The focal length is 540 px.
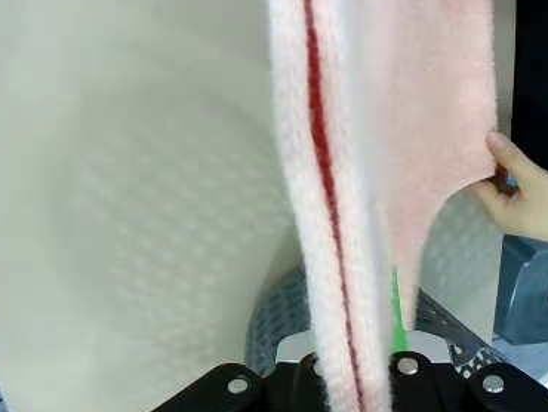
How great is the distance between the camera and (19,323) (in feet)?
1.754

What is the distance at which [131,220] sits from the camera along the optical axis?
0.510 metres

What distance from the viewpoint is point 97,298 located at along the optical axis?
0.534 metres

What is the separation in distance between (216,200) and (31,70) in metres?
0.216

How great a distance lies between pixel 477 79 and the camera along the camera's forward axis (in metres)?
0.467

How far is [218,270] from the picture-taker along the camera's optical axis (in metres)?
0.537

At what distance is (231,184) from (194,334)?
0.560 feet

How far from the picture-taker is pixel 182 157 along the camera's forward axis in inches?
19.51

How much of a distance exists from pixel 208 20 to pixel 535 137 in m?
0.358

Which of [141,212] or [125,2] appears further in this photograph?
[141,212]

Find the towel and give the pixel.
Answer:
(356, 95)

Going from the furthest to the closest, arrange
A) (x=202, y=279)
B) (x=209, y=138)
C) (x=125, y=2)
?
(x=202, y=279)
(x=209, y=138)
(x=125, y=2)

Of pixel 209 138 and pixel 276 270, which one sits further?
pixel 276 270

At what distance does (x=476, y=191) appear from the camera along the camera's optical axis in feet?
1.608

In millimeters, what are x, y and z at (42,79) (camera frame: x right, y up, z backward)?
(-217, 112, -456)

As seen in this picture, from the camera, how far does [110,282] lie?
52.9 cm

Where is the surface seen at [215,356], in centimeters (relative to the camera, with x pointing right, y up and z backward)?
(-6.6, -16.4, -57.2)

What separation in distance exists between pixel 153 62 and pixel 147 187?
117 millimetres
